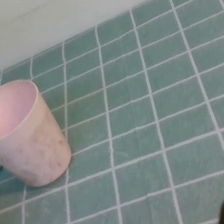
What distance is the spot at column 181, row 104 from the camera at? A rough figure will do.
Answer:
18 in.
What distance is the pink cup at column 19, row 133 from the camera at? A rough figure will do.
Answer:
16 in.
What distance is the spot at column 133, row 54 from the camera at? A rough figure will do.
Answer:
21 in.
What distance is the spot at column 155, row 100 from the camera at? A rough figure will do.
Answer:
18 in.
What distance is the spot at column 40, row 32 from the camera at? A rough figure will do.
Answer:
24 in.
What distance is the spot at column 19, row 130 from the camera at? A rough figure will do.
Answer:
16 in.
